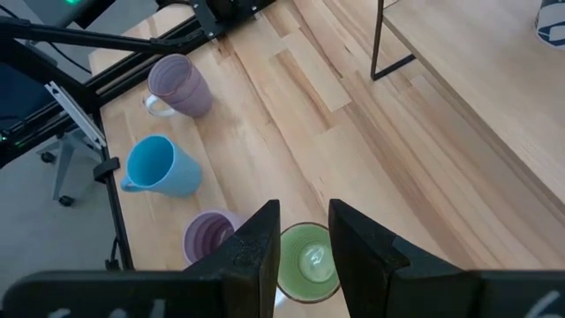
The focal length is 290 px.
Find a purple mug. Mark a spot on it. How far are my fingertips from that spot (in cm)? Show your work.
Where the fingertips would meet: at (307, 209), depth ~ 10.9 cm
Purple mug: at (177, 84), depth ~ 50.9 cm
Ahead = object depth - fingertip depth = 50.9 - 10.9 = 40.0 cm
Right of the fingertips ~ -19.2 cm
Down from the fingertips ~ -15.5 cm
Total distance = sqrt(ahead**2 + right**2 + down**2) = sqrt(40.0**2 + (-19.2)**2 + (-15.5)**2) = 47.0 cm
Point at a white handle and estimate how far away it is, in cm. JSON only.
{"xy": [150, 101], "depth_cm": 50.0}
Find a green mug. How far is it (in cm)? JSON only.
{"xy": [301, 234], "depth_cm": 35.9}
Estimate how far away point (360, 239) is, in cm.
7.4
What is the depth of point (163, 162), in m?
0.488
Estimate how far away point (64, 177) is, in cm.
171.7
